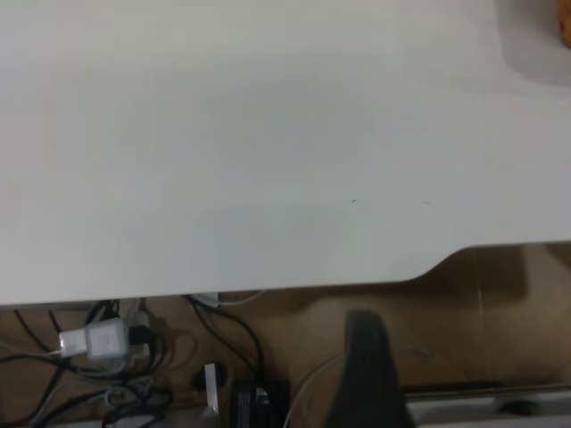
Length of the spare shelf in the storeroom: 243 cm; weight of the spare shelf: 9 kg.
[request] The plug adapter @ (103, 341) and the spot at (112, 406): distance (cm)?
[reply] approximately 21.5 cm
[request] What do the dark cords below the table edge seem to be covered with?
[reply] They seem to be covered with plastic or rubber.
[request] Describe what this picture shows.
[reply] A mostly bare white tabletop is seen from above, with tangled cables and a white plug-like block below its edge and a bit of an orange-brown object at the top right.
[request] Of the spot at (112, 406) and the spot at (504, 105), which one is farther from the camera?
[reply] the spot at (112, 406)
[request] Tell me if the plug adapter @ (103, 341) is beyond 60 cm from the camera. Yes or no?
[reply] yes
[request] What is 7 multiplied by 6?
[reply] 7 multiplied by 6 is 42.
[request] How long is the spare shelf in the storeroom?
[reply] The spare shelf is 243 cm long.
